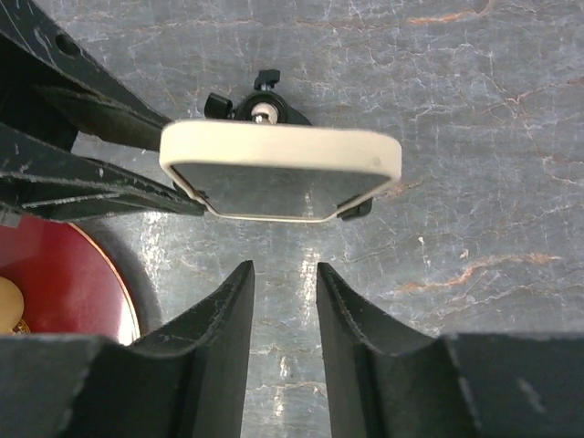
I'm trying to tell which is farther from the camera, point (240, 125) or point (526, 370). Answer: point (240, 125)
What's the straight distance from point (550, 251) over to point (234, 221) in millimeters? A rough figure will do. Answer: 328 mm
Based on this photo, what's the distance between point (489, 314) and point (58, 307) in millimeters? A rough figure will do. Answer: 435 mm
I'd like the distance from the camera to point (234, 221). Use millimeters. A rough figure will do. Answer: 356 mm
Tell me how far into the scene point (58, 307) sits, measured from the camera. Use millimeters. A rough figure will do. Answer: 348 mm
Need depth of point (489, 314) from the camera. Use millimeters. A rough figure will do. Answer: 367 mm
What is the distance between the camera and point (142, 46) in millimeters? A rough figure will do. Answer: 347 mm
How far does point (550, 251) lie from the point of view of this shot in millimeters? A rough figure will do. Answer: 366 mm
